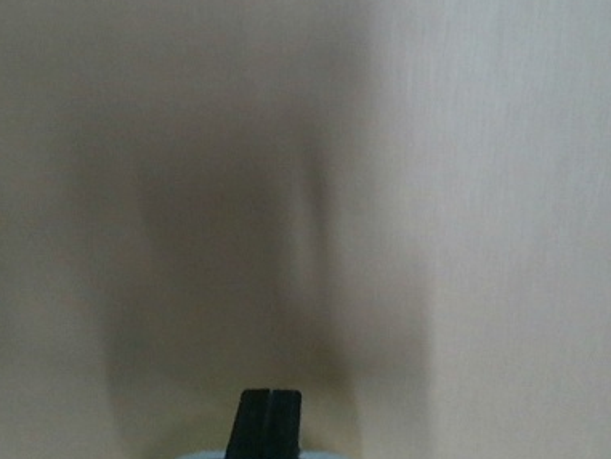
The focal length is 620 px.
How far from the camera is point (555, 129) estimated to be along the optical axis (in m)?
0.14

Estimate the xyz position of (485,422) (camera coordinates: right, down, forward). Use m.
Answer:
(0.044, 0.048, 0.156)

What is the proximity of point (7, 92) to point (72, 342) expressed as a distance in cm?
6.3

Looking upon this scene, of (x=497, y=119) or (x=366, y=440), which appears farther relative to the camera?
(x=366, y=440)

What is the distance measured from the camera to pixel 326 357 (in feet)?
0.51

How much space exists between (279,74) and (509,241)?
0.214ft

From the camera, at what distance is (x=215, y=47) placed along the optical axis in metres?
0.14

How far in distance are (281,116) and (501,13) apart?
53mm

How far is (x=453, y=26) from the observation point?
0.437ft

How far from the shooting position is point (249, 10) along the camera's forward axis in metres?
0.14

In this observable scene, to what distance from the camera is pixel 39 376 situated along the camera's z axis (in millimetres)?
160

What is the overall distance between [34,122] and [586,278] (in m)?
0.13

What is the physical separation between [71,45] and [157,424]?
9.6 centimetres

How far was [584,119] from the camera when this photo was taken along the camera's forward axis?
136mm

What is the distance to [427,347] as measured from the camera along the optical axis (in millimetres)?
152

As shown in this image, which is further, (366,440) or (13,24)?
(366,440)

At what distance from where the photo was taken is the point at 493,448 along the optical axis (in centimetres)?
15.8

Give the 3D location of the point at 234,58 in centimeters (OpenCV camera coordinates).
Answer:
(-1.6, -3.8, 13.7)

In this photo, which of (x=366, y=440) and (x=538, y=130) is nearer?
(x=538, y=130)

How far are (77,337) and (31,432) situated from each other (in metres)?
0.03

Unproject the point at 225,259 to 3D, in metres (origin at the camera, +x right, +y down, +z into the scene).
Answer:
(-0.019, 0.007, 0.151)
